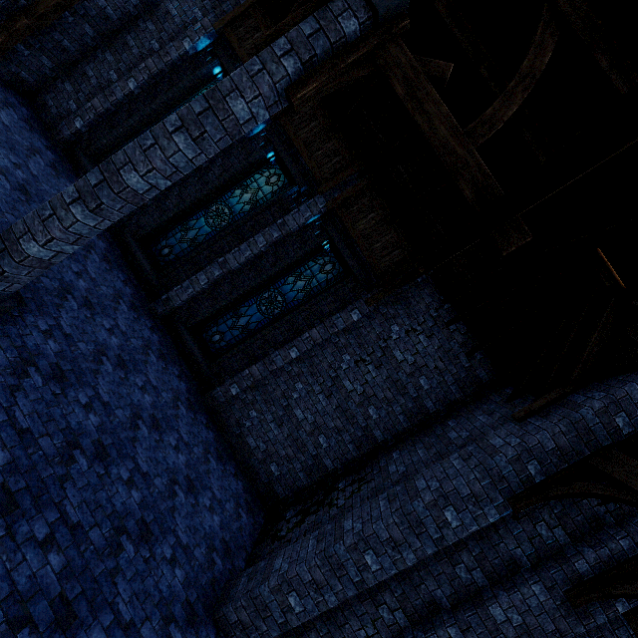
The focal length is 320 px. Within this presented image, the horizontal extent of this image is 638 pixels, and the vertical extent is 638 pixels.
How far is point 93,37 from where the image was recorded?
9055 mm

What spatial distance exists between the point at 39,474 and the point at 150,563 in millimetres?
2198

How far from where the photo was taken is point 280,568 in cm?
560

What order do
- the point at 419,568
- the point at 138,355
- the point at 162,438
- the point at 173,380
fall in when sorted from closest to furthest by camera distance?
1. the point at 419,568
2. the point at 162,438
3. the point at 138,355
4. the point at 173,380

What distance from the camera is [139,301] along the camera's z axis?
348 inches

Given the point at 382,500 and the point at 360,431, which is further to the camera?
the point at 360,431

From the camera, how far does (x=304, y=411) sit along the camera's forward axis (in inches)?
340

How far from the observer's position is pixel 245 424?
880 cm

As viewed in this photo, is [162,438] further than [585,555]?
Yes

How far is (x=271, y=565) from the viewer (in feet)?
19.2

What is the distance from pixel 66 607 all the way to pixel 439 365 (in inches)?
313

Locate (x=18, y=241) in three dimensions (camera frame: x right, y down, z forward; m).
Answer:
(-3.94, -1.01, 4.18)

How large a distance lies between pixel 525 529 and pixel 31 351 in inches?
340

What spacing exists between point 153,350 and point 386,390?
6134 mm

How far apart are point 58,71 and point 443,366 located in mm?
13800

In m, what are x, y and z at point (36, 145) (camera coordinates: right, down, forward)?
(-7.61, -4.68, 8.59)

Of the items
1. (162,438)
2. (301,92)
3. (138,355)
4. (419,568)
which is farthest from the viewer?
(138,355)

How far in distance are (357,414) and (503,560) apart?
13.4 ft

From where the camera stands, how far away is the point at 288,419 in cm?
869

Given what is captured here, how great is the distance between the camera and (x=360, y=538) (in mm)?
5230

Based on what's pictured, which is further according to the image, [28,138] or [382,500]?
[28,138]

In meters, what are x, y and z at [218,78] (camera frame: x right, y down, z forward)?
(-2.96, -7.10, 9.41)

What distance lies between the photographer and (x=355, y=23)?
381 centimetres
